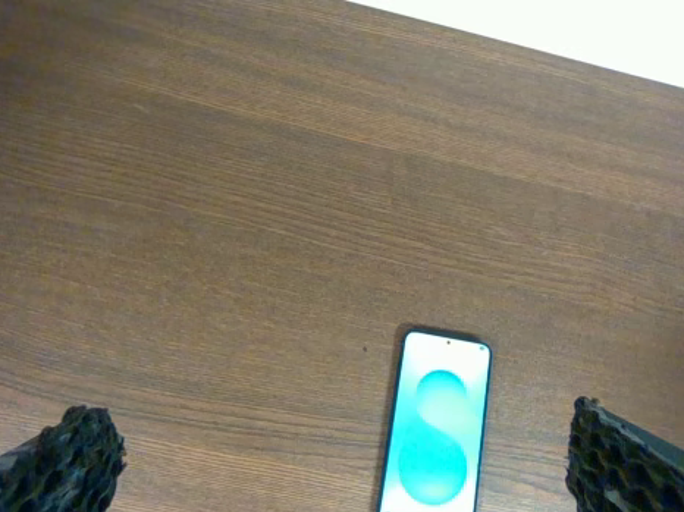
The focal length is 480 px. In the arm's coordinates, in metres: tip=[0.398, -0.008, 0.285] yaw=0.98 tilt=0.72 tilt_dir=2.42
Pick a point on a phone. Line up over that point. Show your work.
Phone: at (442, 383)
Spot straight below the gripper: (300, 400)
Offset right in the image: about 0.114 m
Offset up in the image: about 0.015 m
Image right, in the arm's axes = (cos(yaw), sin(yaw)) = (cos(0.98), sin(0.98)) = (0.557, 0.830)
Image up, in the arm's axes = (-sin(yaw), cos(yaw)) = (-0.830, 0.557)
Move = offset right * image right + offset up * image up = 0.114 * (0.557, 0.830) + 0.015 * (-0.830, 0.557) = (0.051, 0.103) m
New position = tip + move = (0.398, -0.008) + (0.051, 0.103) = (0.449, 0.095) m
Length of the move = sqrt(0.051^2 + 0.103^2) = 0.115 m
Lined up before moving (within 0.02 m)? 0.115 >= 0.02, so no
